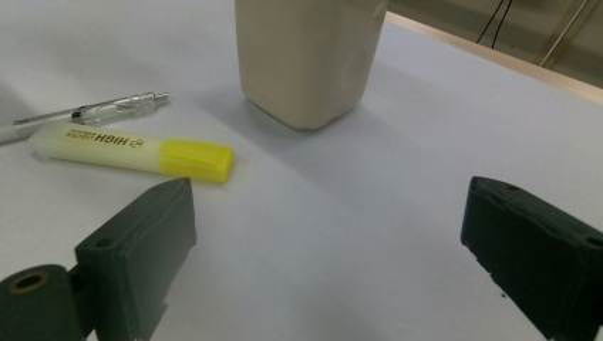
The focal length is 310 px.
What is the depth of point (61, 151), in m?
0.180
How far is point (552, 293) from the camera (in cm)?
6.6
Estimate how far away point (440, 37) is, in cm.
44.2
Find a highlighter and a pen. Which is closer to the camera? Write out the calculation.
Highlighter: at (199, 159), depth: about 17.9 cm
Pen: at (107, 111), depth: about 21.5 cm
Comparison: 17.9 < 21.5
Answer: highlighter
